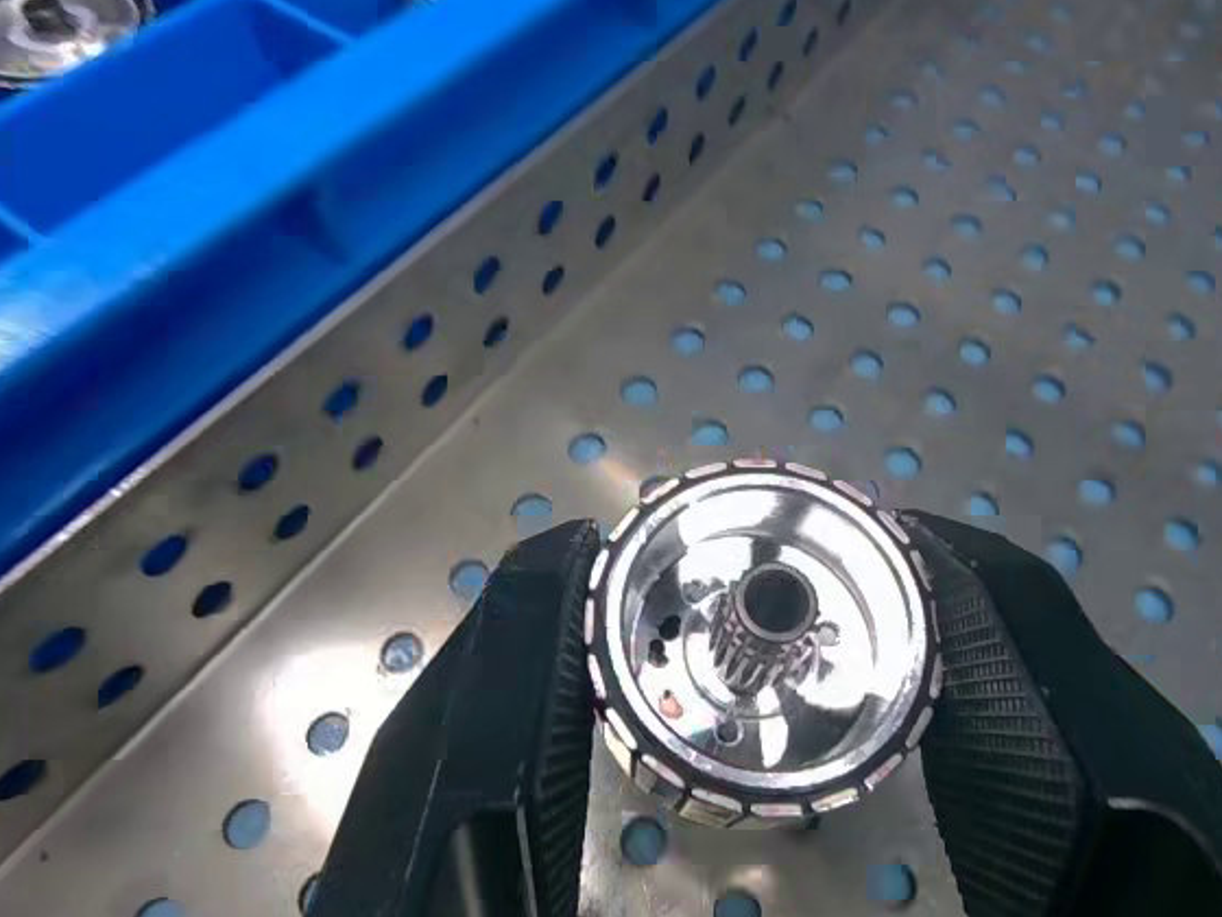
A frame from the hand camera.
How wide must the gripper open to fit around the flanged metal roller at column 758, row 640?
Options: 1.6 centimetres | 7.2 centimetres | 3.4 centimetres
3.4 centimetres

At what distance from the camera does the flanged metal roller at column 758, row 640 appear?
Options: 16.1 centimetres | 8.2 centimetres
8.2 centimetres

